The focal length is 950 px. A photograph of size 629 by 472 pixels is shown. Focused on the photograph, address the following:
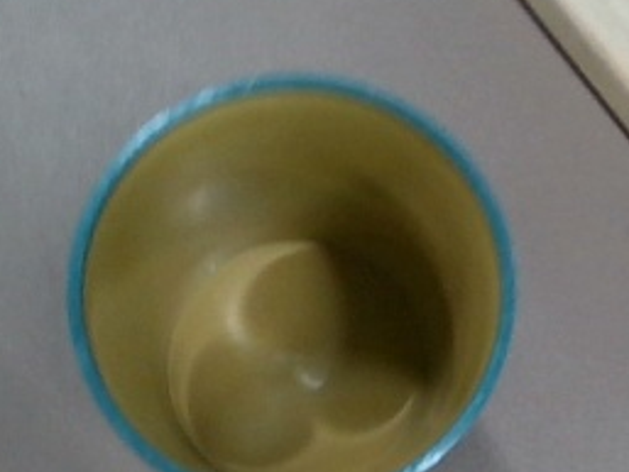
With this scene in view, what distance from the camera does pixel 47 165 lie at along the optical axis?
11.24 inches

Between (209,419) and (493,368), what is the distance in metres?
0.11

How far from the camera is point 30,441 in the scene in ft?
0.86

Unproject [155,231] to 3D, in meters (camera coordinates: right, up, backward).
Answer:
(-0.036, 0.001, -0.222)

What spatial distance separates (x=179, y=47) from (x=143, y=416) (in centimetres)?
14.3

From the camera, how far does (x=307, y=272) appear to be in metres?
0.27

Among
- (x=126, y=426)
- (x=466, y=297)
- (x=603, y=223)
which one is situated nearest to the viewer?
(x=126, y=426)

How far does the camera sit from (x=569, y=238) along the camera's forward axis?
279 millimetres

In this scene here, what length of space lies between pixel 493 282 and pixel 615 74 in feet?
0.40

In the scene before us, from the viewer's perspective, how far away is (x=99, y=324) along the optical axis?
0.19 metres

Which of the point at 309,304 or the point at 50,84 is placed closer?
the point at 309,304

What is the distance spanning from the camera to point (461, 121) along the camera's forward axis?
0.29 meters

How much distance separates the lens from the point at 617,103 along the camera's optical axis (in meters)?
0.29

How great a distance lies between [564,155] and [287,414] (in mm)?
114

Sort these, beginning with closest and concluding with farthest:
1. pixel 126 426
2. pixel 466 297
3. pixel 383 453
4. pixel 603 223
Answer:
pixel 126 426, pixel 466 297, pixel 383 453, pixel 603 223

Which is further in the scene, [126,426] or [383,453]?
[383,453]

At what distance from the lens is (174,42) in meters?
0.30

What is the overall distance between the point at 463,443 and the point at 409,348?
31 millimetres

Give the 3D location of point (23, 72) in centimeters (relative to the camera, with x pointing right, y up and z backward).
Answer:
(-8.6, 4.8, -29.5)

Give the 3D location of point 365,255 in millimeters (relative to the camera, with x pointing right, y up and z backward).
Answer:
(15, -6, -271)

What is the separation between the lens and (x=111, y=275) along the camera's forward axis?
20.1cm

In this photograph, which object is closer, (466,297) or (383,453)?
(466,297)

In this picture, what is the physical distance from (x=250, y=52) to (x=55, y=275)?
89mm
